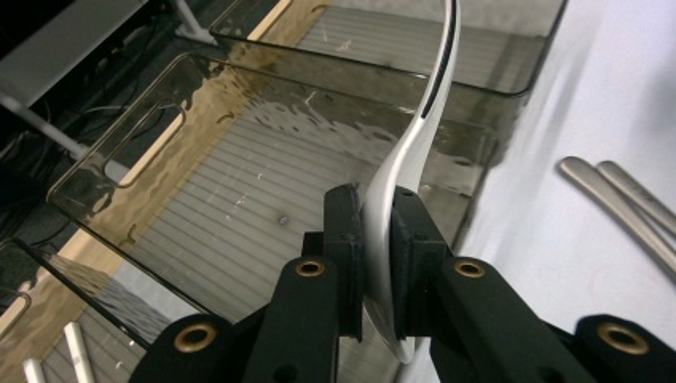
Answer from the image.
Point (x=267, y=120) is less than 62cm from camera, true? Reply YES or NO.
YES

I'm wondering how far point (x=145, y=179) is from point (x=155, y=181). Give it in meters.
Approximately 0.008m

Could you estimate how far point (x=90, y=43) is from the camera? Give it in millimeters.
Approximately 1329mm

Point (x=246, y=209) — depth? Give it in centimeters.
Approximately 28.8cm

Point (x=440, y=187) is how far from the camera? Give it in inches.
Approximately 10.2in

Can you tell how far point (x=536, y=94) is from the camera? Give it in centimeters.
Approximately 28.2cm

